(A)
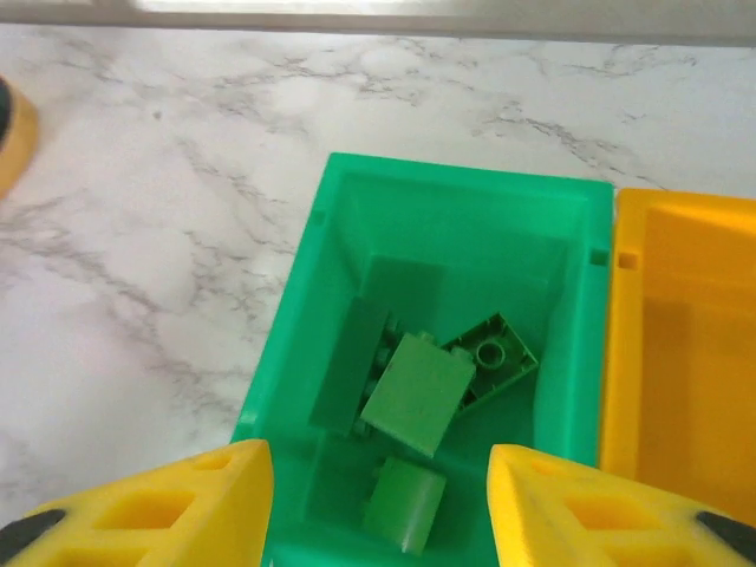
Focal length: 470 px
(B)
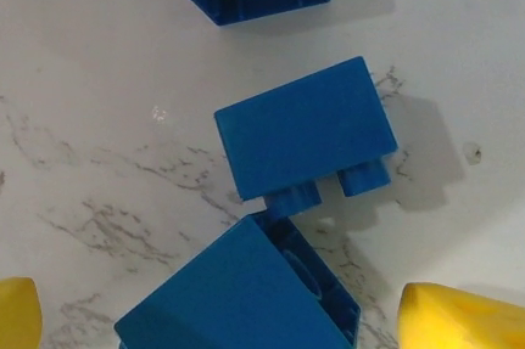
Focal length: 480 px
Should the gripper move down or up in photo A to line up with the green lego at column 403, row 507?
Down
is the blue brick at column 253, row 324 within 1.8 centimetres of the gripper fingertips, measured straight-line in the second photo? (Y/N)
Y
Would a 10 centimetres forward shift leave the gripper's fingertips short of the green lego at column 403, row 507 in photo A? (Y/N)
N
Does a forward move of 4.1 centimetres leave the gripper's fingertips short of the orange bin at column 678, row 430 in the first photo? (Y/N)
Y
